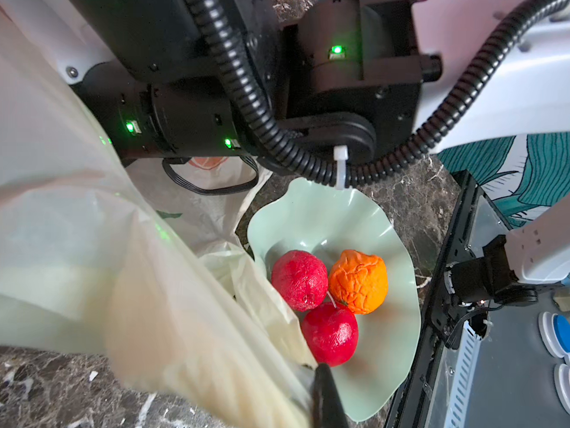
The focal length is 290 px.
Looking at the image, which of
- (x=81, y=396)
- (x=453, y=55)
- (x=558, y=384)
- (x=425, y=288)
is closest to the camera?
(x=453, y=55)

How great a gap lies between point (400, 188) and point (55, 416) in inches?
19.47

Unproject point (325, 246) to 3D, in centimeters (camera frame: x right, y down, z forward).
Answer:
(5.2, 3.9, 36.7)

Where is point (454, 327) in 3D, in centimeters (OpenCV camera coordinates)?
(26.5, 16.5, 43.0)

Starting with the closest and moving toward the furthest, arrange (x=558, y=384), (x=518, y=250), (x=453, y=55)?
(x=453, y=55) → (x=518, y=250) → (x=558, y=384)

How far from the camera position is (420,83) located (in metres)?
0.102

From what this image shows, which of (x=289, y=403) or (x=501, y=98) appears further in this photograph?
(x=501, y=98)

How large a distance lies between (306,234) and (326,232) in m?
0.028

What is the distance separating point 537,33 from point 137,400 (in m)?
0.322

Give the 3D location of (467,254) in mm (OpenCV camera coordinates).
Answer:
(351, 72, 525)

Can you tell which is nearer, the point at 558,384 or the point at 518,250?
the point at 518,250

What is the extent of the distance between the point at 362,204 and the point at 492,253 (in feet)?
0.718

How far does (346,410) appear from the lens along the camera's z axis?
0.252 m

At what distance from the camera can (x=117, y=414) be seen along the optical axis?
9.19 inches

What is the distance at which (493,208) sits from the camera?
0.656 m

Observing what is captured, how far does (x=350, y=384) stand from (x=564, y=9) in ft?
0.971

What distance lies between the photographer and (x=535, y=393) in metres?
0.489

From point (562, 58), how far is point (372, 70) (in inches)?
2.84

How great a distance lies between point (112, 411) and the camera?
0.233 metres

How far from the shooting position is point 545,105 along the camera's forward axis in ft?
0.380

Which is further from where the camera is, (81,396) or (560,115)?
(81,396)

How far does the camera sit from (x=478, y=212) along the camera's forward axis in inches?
24.09

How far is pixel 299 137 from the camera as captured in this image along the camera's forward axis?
0.386 ft
